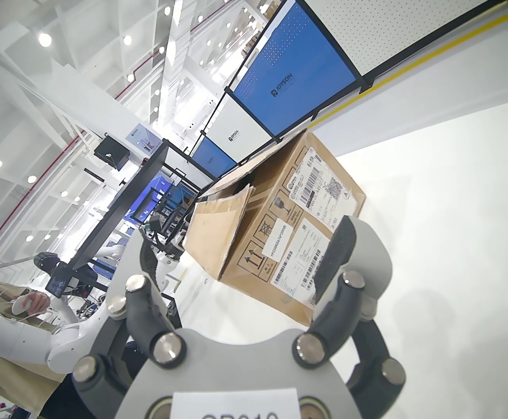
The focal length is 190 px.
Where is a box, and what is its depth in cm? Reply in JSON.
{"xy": [262, 231], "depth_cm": 23.4}
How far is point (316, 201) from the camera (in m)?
0.273
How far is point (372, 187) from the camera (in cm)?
32.2
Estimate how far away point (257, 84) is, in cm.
251.4
